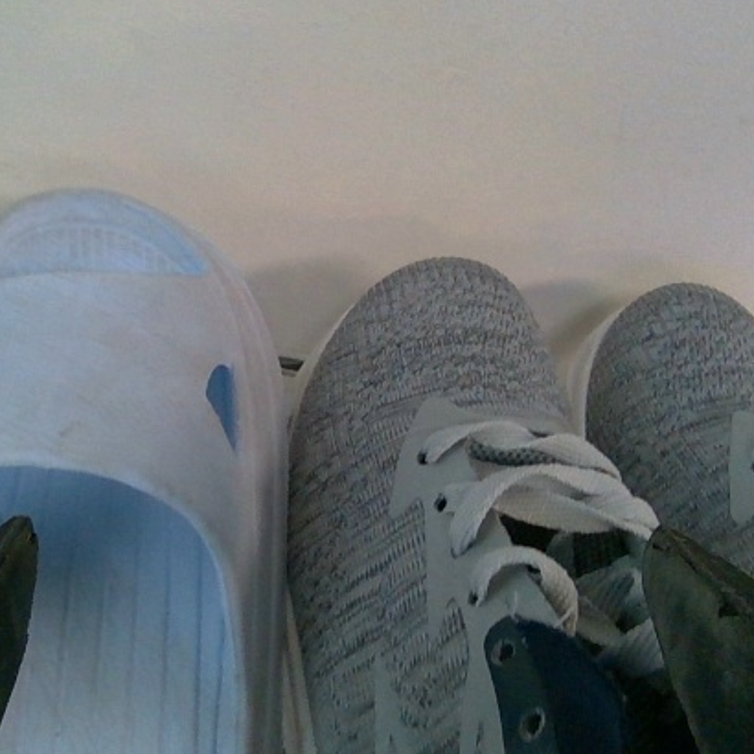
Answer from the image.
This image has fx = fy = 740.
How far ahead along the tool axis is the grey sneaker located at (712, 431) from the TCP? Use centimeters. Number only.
9.8

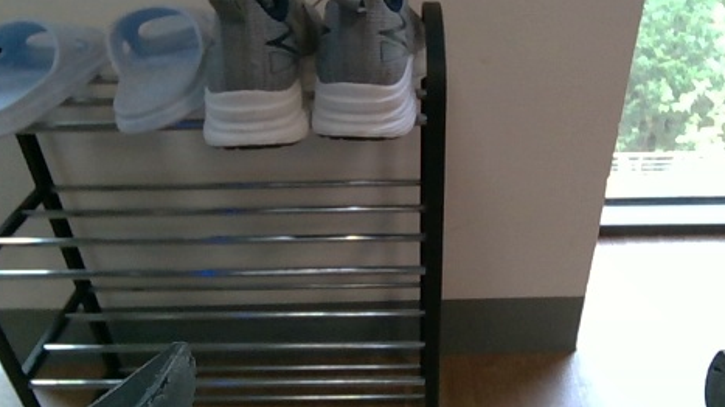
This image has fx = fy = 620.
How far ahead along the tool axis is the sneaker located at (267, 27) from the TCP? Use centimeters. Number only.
39.0

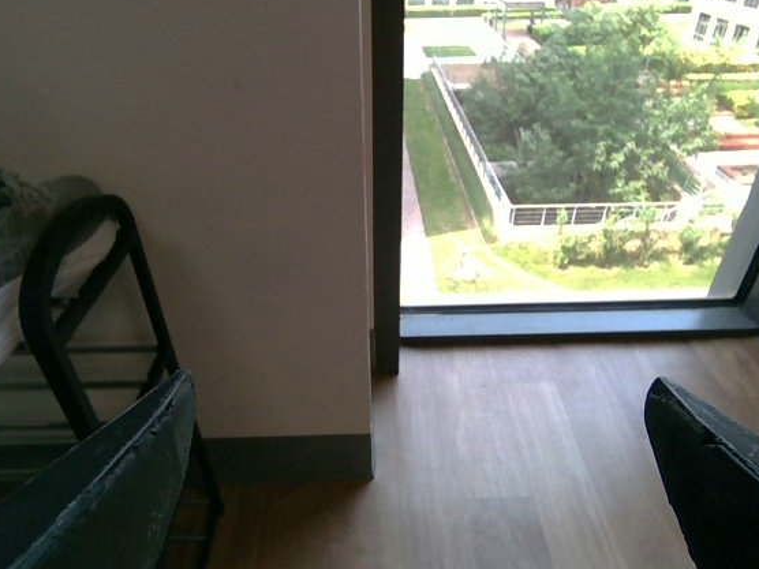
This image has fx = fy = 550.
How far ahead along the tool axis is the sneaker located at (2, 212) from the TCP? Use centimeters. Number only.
30.6

